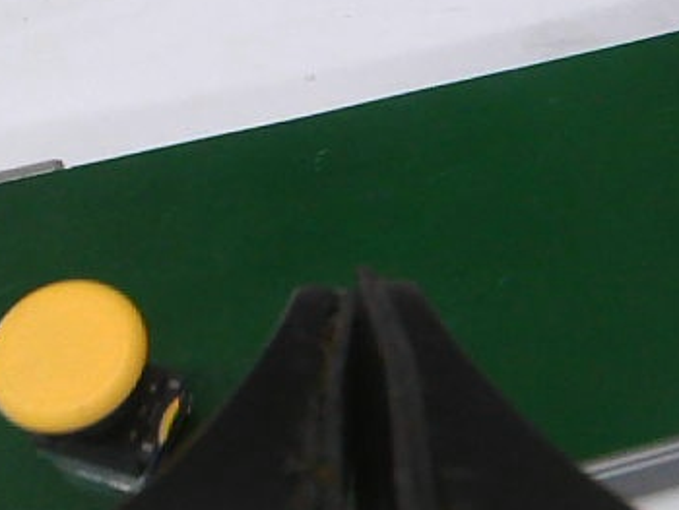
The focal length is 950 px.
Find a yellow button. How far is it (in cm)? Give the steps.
Location: (68, 348)
Opposite edges: (14, 305), (116, 406)
Apparent size = √((116 − 14)² + (406 − 305)²) = 144 px
Physical size ≈ 4.0 cm
Distance = focal length × physical size / apparent size = 950 × 4.0 / 144 = 26.4 cm
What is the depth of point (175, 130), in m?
0.441
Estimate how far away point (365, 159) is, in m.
0.351
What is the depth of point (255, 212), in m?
0.340
